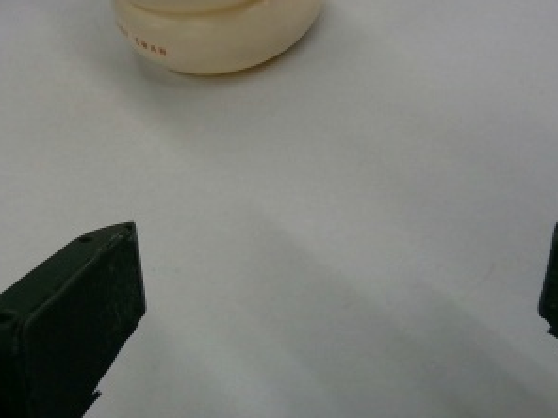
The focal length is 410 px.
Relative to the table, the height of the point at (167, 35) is 3cm.
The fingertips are 3cm off the table.
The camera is 13cm above the table.
